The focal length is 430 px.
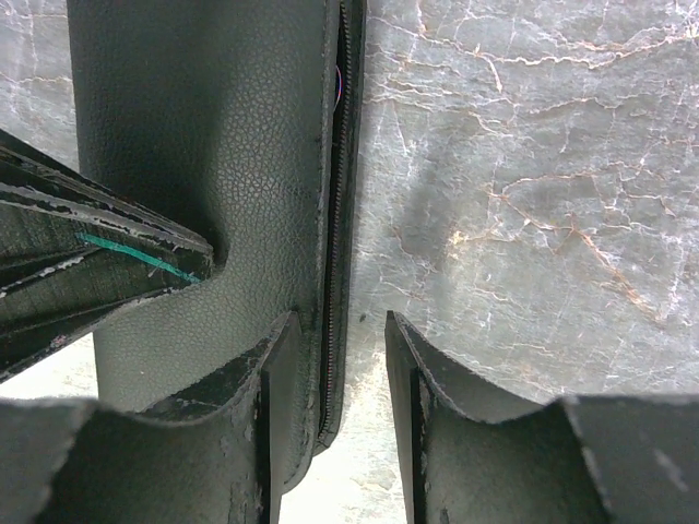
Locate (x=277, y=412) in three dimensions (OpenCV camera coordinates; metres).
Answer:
(-0.017, 0.037, 0.107)

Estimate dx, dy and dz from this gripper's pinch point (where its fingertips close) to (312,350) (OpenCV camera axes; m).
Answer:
(-0.010, 0.011, 0.003)

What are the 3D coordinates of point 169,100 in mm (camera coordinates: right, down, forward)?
(-56, -52, 135)

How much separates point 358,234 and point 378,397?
72mm

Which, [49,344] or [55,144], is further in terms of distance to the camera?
[55,144]

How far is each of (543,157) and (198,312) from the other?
13.6 cm

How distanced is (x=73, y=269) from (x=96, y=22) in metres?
0.083

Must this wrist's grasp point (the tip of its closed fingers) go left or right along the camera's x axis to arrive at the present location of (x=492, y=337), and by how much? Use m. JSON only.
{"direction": "right", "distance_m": 0.060}

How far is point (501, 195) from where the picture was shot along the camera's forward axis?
159 mm

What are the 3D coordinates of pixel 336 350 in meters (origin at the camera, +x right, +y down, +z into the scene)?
(-0.004, 0.035, 0.170)

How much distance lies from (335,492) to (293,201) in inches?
5.54

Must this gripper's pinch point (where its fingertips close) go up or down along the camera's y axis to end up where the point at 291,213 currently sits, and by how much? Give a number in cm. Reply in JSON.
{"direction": "up", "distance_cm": 3.7}

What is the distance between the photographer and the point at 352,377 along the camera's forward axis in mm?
183

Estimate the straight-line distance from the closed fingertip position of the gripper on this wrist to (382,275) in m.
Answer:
0.031

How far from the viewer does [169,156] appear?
0.139 metres

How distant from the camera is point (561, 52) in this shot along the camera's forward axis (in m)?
0.145

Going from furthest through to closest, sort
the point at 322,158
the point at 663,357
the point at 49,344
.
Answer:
the point at 663,357 > the point at 322,158 > the point at 49,344

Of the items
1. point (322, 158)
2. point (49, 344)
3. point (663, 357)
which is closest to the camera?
point (49, 344)

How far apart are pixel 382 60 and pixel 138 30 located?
81 mm

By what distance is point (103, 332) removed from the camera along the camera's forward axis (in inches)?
6.22

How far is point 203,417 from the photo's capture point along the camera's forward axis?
6.4 cm

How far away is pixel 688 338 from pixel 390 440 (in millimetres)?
125

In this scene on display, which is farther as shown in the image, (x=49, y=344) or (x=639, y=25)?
(x=639, y=25)

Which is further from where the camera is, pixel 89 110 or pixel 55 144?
pixel 55 144

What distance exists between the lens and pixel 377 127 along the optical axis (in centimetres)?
15.8

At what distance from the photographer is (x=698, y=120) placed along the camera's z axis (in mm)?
146

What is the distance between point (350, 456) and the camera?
0.192 meters
